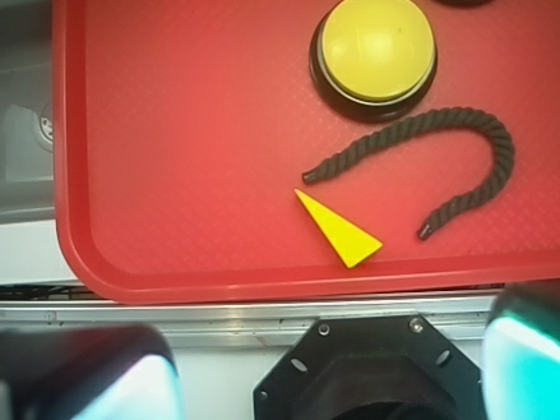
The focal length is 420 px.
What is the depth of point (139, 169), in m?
0.298
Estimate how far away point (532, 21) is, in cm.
30.7
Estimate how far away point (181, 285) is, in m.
0.285
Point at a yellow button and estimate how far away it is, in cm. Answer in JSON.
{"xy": [376, 50], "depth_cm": 26.7}
